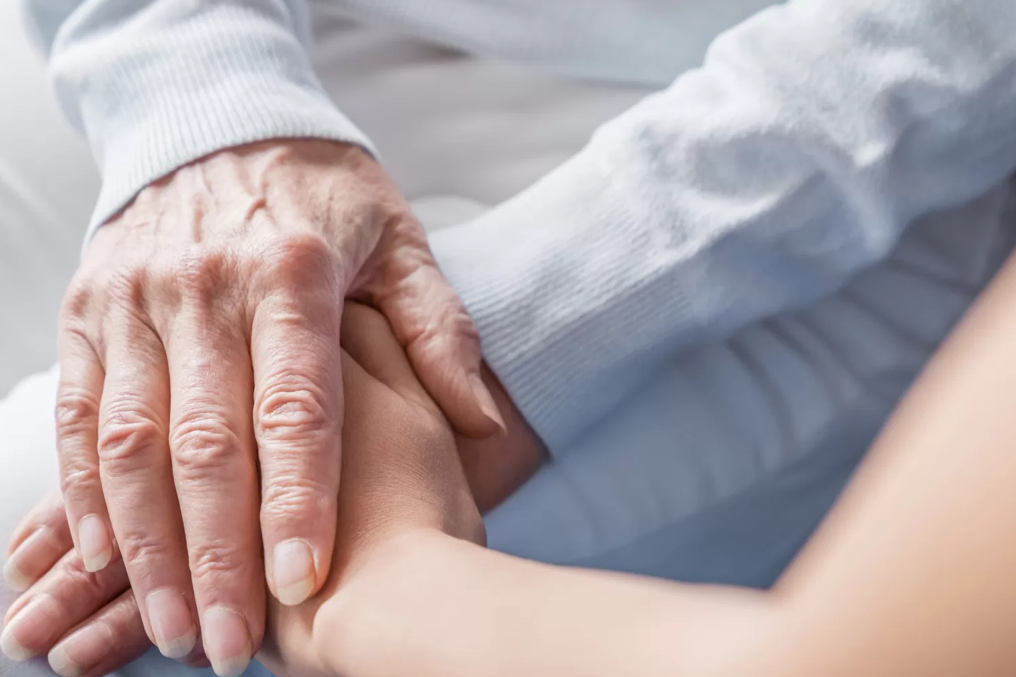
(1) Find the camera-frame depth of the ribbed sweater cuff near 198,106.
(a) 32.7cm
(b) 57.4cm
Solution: (b)
